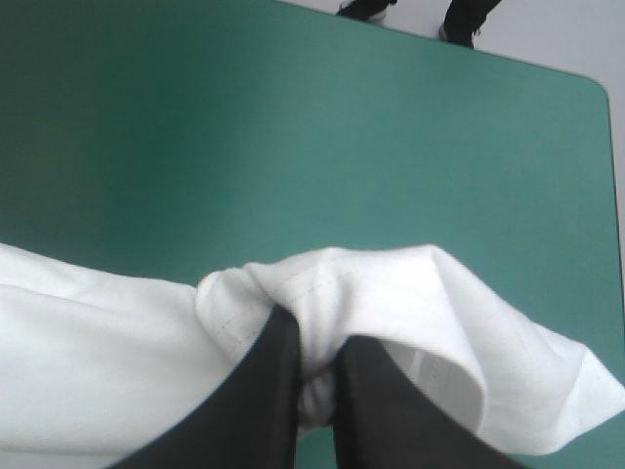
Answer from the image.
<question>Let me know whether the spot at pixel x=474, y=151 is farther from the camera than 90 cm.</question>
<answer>no</answer>
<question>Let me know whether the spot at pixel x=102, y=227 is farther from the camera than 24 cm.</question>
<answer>yes</answer>
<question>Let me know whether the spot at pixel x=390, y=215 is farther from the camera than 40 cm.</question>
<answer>yes</answer>
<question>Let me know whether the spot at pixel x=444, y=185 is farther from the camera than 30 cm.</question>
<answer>yes</answer>
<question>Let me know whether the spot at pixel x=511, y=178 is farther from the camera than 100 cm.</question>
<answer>no</answer>
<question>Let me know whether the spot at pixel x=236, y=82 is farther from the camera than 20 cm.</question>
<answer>yes</answer>
